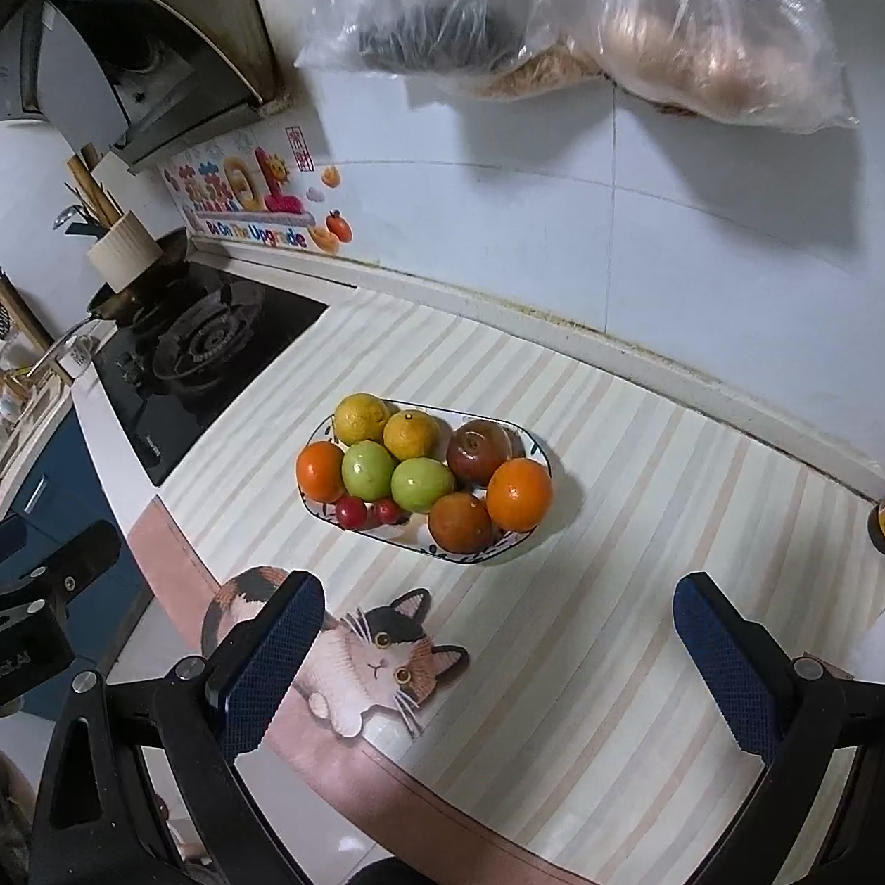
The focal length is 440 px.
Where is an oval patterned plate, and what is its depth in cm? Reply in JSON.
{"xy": [410, 532], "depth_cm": 41.5}
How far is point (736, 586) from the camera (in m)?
0.358
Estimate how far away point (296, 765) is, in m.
0.302
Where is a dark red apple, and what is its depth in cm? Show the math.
Pixel: (480, 451)
Opposite edges: (452, 472), (506, 428)
Size in pixels = √((506 − 452)² + (472 − 428)²) = 70 px
True size ≈ 6.6 cm
Depth = focal length × true size ÷ size in pixels = 440 × 6.6 ÷ 70 = 41.5 cm
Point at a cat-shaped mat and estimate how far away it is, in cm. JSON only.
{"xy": [367, 661], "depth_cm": 36.0}
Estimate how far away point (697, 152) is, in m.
0.256
